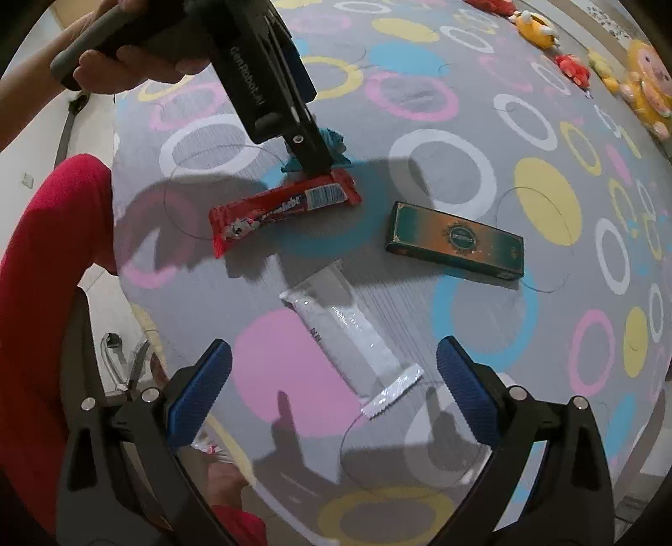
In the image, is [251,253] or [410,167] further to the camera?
[410,167]

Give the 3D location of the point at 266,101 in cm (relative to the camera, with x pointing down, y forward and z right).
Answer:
(-7.8, 9.8, -3.2)

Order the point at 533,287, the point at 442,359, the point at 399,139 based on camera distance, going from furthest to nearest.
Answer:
the point at 399,139
the point at 533,287
the point at 442,359

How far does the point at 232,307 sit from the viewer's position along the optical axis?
0.581ft

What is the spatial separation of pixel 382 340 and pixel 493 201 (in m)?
0.16

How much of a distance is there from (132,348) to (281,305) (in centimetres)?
77.1

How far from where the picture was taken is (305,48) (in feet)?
0.84

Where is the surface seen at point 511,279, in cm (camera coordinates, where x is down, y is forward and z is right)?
(0.8, 17.9, 14.5)

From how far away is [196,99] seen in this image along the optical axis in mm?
233

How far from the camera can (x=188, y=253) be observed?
187mm

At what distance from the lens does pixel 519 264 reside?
168 millimetres

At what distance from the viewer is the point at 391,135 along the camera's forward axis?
216mm

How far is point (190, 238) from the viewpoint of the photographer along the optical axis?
0.19m

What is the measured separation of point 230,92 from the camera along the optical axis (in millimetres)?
90

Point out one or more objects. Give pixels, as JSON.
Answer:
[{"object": "clear wrapper", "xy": [348, 327]}]

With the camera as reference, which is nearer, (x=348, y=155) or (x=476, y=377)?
(x=476, y=377)

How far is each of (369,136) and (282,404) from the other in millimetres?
234

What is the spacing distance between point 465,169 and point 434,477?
27.0cm
